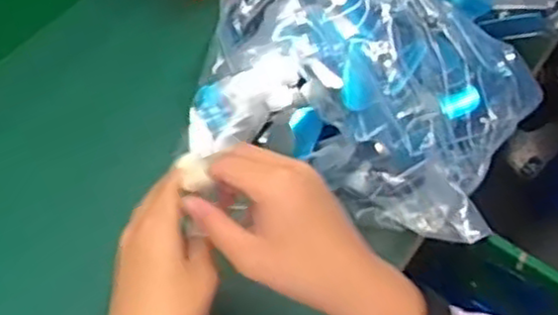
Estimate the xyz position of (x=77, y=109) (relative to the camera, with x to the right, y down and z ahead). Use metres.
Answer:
(-0.214, -0.051, 0.744)

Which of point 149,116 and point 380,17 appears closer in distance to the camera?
point 380,17

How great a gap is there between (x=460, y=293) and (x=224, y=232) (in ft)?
1.549

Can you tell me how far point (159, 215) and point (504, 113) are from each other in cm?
32.0

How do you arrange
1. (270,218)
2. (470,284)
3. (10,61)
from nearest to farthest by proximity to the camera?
(270,218) → (10,61) → (470,284)

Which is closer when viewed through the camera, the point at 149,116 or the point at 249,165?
the point at 249,165

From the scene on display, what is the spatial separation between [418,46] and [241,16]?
14.6cm

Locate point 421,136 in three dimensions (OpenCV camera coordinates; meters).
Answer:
(0.100, -0.015, 0.506)

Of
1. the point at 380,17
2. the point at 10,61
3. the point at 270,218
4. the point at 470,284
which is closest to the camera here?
the point at 270,218

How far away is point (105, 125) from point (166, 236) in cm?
36.4

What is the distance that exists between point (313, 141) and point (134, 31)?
291 millimetres

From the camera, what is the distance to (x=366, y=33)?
1.830 ft

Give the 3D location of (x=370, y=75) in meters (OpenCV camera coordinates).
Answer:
(0.067, -0.060, 0.528)

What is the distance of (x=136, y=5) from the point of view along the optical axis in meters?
0.756

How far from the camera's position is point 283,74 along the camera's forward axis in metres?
0.569

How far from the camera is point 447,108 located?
555mm

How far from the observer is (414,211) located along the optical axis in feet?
1.709

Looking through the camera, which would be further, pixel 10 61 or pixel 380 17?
pixel 10 61

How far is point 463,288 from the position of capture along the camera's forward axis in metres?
0.805

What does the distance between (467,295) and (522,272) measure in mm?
80

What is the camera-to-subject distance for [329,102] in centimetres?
56.1

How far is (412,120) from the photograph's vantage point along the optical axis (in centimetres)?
52.0

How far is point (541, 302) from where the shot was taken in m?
0.761
